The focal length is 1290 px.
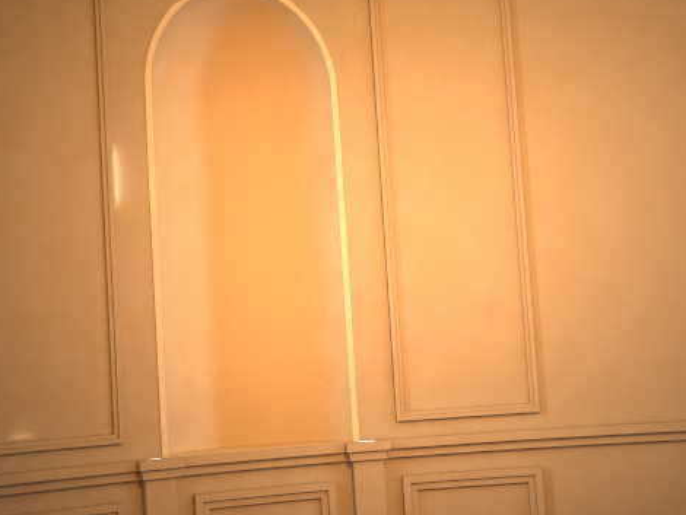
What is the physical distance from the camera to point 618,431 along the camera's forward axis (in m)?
6.23

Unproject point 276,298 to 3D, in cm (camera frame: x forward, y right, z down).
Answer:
(668, -34, 21)

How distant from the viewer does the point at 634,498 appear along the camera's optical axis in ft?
20.5

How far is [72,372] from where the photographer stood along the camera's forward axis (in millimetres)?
5819

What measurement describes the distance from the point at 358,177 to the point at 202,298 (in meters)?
1.01

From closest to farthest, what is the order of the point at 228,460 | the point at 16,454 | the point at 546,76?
the point at 16,454, the point at 228,460, the point at 546,76

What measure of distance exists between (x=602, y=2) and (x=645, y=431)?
2.13 m

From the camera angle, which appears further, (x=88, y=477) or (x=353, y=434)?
(x=353, y=434)

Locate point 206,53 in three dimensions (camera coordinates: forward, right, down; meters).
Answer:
(6.67, -0.70, -1.05)

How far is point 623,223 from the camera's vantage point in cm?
634

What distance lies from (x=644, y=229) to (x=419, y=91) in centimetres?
131

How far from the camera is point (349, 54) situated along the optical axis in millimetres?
6468

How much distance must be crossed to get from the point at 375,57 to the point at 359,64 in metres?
0.09

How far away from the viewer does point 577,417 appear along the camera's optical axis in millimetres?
6314

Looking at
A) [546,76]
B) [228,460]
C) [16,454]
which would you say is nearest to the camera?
[16,454]

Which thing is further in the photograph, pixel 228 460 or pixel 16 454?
pixel 228 460

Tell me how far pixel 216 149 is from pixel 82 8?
1.07 metres

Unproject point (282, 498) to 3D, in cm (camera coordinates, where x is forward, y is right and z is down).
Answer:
(616, -29, 114)

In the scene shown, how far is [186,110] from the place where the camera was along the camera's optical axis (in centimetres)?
664

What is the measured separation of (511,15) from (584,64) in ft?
1.47

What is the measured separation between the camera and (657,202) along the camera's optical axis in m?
6.30

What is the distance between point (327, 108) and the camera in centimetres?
649

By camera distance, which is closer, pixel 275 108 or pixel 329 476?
pixel 329 476
